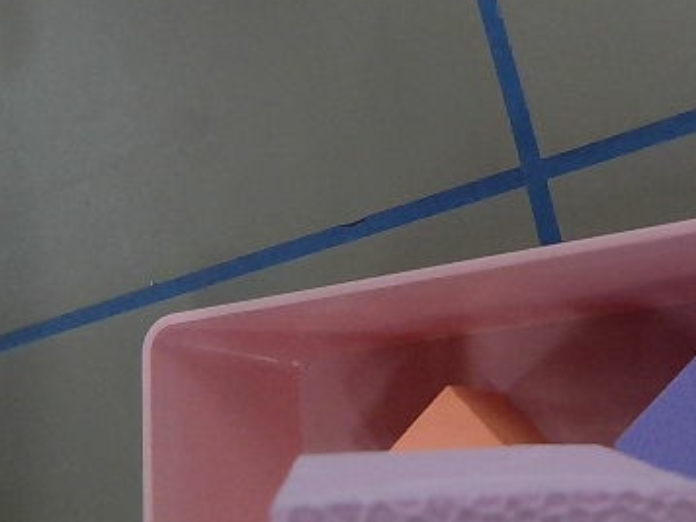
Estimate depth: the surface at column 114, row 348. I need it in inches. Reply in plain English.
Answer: The distance between the lens and the surface at column 114, row 348 is 20.5 in.
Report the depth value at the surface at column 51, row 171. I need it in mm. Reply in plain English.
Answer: From where the picture was taken, the surface at column 51, row 171 is about 567 mm away.
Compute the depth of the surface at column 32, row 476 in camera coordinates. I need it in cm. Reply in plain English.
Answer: The range from the camera to the surface at column 32, row 476 is 53.6 cm.
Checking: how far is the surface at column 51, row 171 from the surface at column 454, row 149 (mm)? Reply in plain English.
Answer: The surface at column 51, row 171 and the surface at column 454, row 149 are 270 mm apart.
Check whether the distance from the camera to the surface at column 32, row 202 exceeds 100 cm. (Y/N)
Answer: N.
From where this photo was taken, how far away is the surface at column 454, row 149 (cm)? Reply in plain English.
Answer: From the lens, the surface at column 454, row 149 is about 43.2 cm away.
